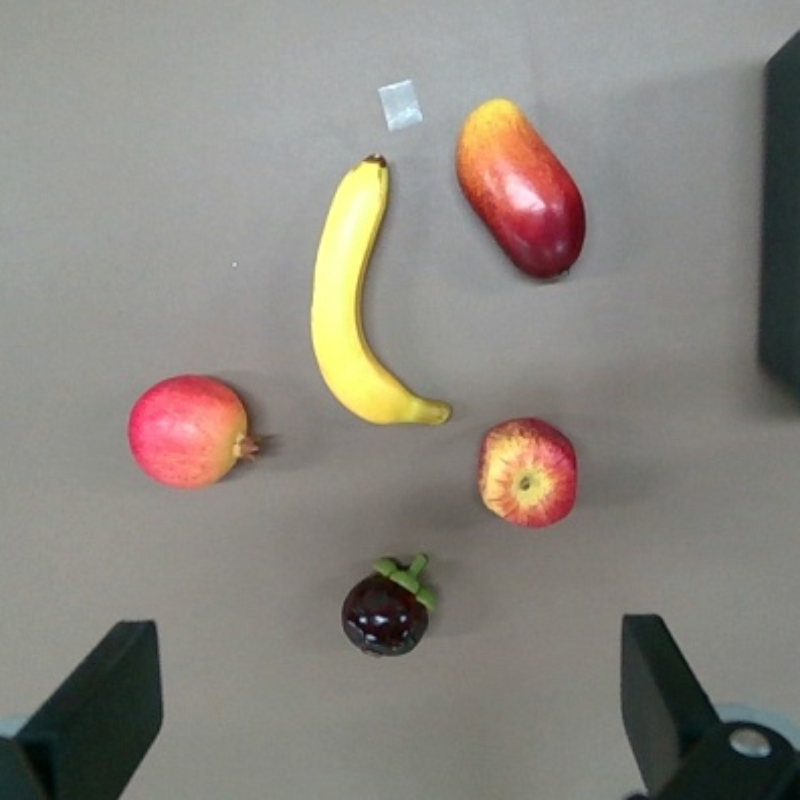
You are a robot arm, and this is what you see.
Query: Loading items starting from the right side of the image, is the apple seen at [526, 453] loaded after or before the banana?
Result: before
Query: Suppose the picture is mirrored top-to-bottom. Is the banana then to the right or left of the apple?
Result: left
